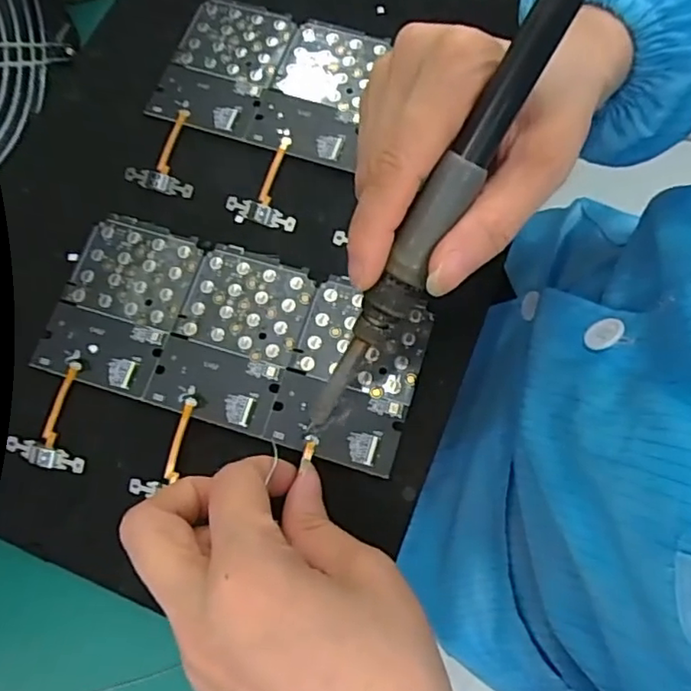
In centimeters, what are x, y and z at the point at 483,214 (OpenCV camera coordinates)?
(4.5, -4.3, 19.7)

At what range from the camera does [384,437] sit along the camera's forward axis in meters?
0.25

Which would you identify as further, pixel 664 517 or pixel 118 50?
pixel 118 50

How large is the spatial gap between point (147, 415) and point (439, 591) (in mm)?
228

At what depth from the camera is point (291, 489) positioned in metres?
0.23

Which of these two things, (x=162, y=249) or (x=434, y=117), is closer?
(x=434, y=117)

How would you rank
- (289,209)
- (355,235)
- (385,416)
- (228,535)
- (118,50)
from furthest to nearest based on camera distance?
(118,50) > (289,209) > (385,416) > (355,235) > (228,535)

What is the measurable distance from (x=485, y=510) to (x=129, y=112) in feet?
0.98

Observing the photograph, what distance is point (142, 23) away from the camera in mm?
330

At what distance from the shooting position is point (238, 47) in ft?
1.02

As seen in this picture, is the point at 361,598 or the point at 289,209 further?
the point at 289,209

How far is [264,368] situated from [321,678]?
13.0 cm

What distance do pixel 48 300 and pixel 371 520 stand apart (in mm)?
176

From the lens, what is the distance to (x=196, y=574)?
189 millimetres

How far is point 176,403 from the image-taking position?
10.22 inches

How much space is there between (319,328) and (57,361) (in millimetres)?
117

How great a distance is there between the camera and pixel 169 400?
26.1 cm

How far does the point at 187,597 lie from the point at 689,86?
27.1cm

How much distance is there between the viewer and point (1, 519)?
0.25 meters

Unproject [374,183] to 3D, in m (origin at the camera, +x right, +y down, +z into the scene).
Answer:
(0.009, -0.053, 0.198)

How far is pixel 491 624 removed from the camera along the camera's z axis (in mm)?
349

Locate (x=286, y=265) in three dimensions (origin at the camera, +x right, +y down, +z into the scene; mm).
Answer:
(-27, -37, 275)

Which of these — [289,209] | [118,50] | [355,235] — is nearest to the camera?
[355,235]
